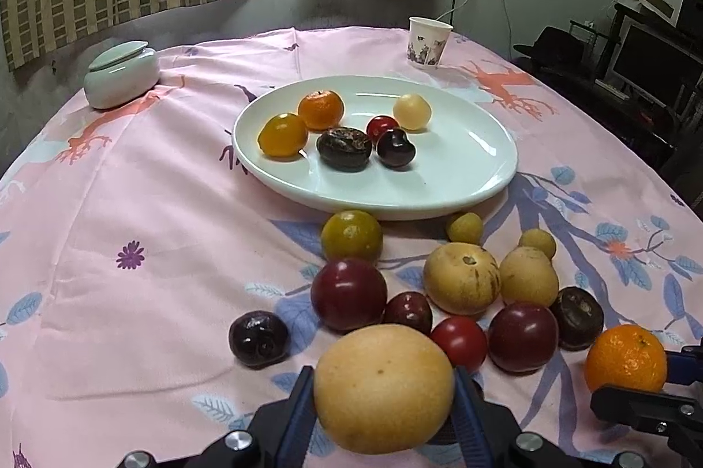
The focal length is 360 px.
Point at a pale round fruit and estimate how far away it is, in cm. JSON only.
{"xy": [384, 381], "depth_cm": 9.8}
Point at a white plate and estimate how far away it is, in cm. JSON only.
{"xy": [464, 161], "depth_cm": 31.5}
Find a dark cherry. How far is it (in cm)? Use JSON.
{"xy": [259, 337], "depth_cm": 16.7}
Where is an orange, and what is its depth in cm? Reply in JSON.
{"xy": [628, 355], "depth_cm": 13.6}
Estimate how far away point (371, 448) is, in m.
0.10
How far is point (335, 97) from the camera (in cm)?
30.9
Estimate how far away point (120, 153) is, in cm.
29.5
